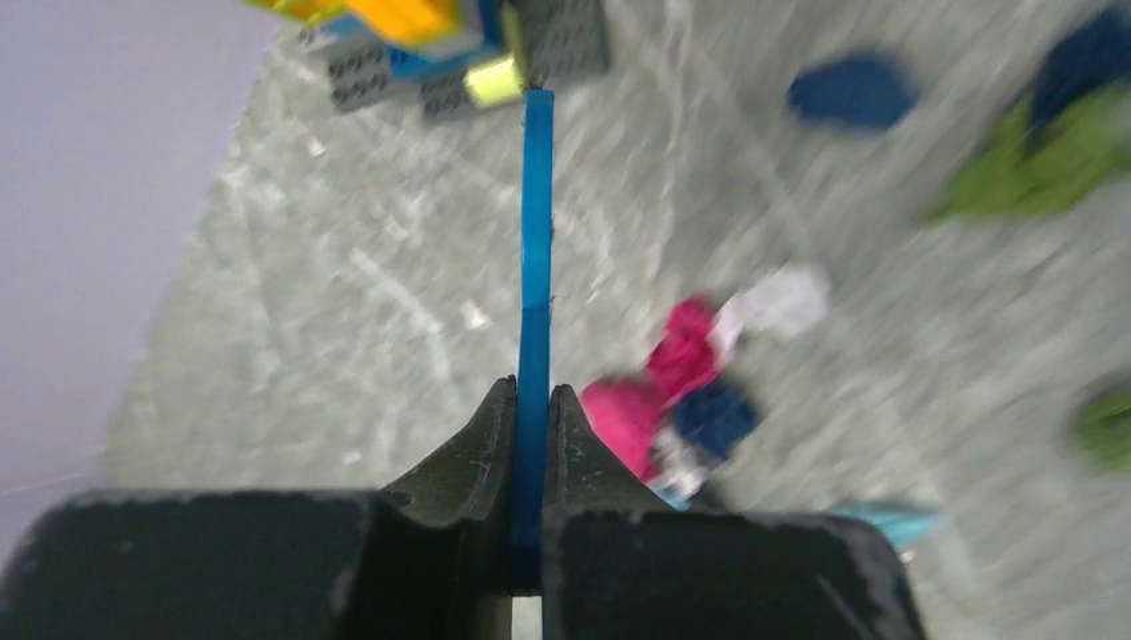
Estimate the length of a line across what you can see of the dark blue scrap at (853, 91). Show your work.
Real span ≈ 3.4 cm
Edge pixels: (853, 54), (853, 127)
Span in the image = 127 - 54 = 73 px
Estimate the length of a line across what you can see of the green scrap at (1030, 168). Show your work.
Real span ≈ 5.0 cm
Edge pixels: (1022, 103), (1036, 214)
Span in the image = √((1036 - 1022)² + (214 - 103)²) = 112 px
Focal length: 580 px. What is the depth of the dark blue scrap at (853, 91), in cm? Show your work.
Distance = focal length · real span / span in the image = 580 · 3.4 / 73 = 27.0 cm
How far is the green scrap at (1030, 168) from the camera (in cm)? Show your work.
Distance = focal length · real span / span in the image = 580 · 5.0 / 112 = 25.9 cm
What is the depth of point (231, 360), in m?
0.534
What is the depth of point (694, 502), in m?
0.356
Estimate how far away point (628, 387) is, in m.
0.352
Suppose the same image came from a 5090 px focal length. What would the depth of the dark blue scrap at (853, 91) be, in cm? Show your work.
Distance = focal length · real span / span in the image = 5090 · 3.4 / 73 = 237.1 cm
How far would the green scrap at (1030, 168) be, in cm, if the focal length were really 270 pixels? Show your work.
Distance = focal length · real span / span in the image = 270 · 5.0 / 112 = 12.1 cm
